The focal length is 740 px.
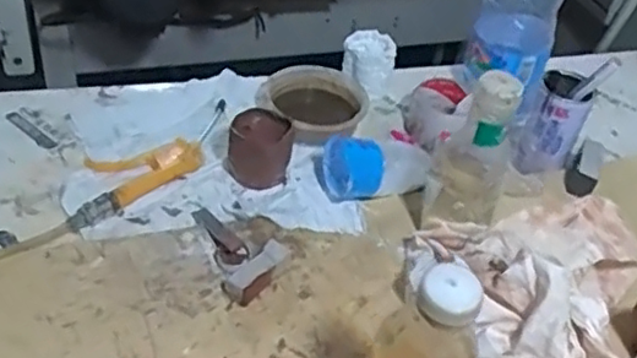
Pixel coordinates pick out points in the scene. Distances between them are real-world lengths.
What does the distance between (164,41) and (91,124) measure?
0.961 metres

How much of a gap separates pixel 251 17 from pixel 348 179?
3.484ft

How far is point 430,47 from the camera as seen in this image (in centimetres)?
209.4

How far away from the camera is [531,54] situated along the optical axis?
36.58 inches

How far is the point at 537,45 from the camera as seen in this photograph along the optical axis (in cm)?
92.4

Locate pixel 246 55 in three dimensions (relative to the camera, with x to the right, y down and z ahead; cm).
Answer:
(-18.5, -31.7, 190.3)

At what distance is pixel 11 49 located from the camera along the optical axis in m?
1.246

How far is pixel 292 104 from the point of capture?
945 millimetres

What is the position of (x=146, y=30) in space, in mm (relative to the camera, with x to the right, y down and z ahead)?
(-363, -314, 1559)

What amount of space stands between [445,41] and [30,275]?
1607 mm

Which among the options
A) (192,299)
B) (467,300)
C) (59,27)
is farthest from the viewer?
(59,27)

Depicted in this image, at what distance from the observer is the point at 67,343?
2.070 feet

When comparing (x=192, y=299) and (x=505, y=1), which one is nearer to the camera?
(x=192, y=299)

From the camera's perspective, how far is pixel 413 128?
91.5cm

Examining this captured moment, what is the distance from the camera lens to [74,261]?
69.2 centimetres

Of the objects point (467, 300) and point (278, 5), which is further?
point (278, 5)

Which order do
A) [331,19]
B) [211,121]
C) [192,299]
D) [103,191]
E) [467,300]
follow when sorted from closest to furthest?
[467,300], [192,299], [103,191], [211,121], [331,19]

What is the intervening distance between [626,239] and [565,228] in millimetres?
62

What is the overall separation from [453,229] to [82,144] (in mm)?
423

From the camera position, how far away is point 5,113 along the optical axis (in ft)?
2.816

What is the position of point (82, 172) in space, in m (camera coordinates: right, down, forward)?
(-0.253, -0.007, 0.793)

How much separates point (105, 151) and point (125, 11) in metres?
0.685

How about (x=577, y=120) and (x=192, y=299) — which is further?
(x=577, y=120)
